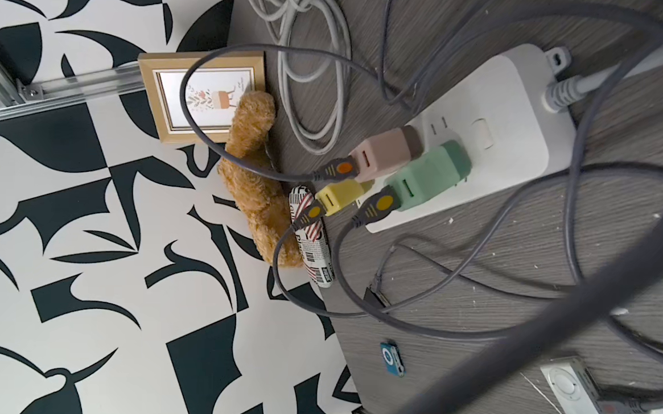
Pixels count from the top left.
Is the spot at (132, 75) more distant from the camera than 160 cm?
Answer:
No
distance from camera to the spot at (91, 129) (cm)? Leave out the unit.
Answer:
69.7
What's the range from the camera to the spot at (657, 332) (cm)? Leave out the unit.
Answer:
23.0
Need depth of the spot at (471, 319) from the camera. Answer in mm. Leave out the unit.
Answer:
368
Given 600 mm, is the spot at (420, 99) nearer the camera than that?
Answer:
Yes
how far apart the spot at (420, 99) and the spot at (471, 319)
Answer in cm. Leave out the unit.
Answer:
20.1
